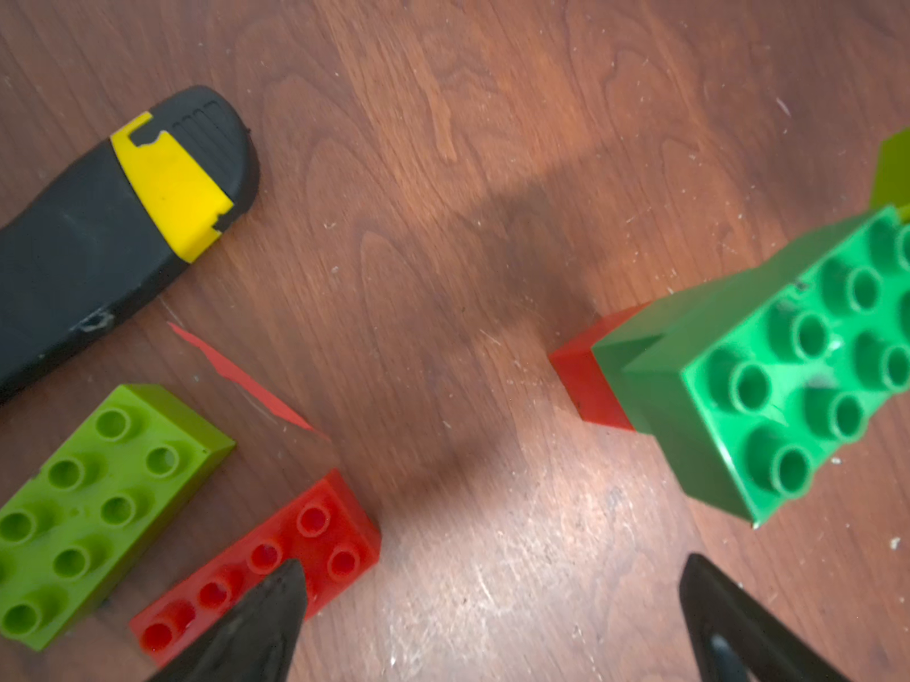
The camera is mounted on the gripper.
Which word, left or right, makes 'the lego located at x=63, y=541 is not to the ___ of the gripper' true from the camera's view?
Right.
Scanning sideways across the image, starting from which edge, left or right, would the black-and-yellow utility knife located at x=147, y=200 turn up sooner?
Left.
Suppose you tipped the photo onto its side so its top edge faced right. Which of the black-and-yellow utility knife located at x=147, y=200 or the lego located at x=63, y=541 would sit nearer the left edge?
The lego.
